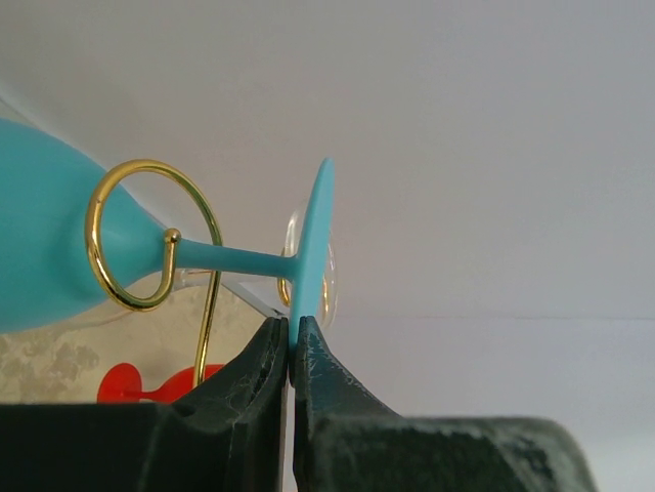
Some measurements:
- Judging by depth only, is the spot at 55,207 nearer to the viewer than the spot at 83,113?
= yes
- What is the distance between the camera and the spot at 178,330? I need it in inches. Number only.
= 26
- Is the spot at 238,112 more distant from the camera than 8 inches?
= yes
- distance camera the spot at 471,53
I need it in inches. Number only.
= 13
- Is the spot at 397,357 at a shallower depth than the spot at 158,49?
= no
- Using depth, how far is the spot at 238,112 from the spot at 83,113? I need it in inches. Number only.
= 6
